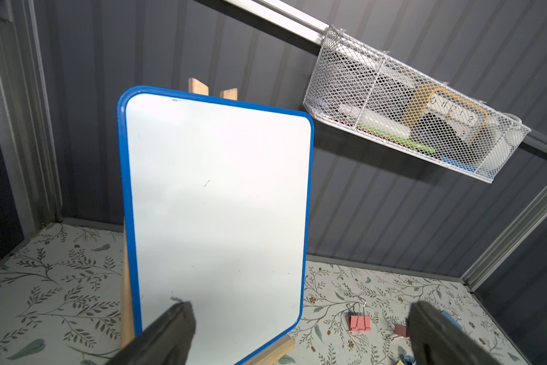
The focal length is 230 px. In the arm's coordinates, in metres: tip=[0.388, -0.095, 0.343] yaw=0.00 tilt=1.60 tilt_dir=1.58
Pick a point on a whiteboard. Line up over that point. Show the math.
Whiteboard: at (216, 210)
Going straight down, the gripper lands: below the image
Gap right in the image ≈ -0.070 m
Gap up in the image ≈ 0.138 m
Image right, in the arm's axes = (cos(yaw), sin(yaw)) = (cos(0.00), sin(0.00)) = (1.000, 0.000)
Image up, in the arm's axes = (-sin(yaw), cos(yaw)) = (0.000, 1.000)
Move = gap right * image right + gap up * image up = -0.070 * (1.000, 0.000) + 0.138 * (0.000, 1.000) = (-0.070, 0.138) m
New position = tip + move = (0.388, -0.095) + (-0.070, 0.138) = (0.318, 0.043) m
Length of the move = sqrt((-0.070)^2 + 0.138^2) = 0.155 m
Lined up before moving (within 0.02 m)? 0.155 >= 0.02, so no
